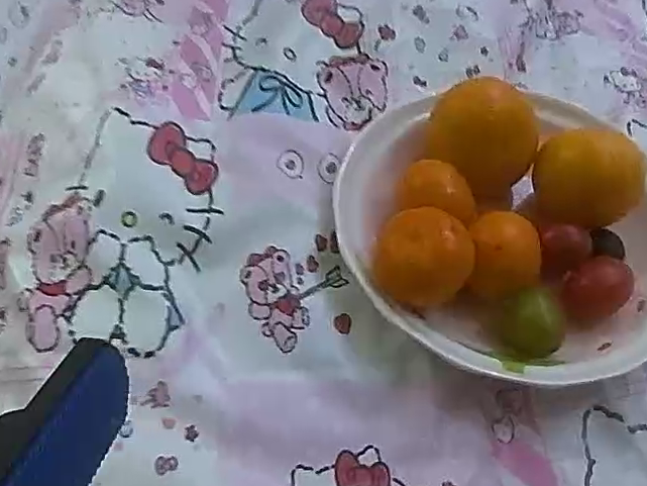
The green tomato at 532,325 sits toward which compass direction, east or west, if this photo was taken with the camera level and looking north?
A: west
B: east
Answer: B: east
Rotate the picture 90 degrees anticlockwise: which edge, top or bottom, is the green tomato at 532,325 now closer to?
A: top
B: bottom
Answer: A: top
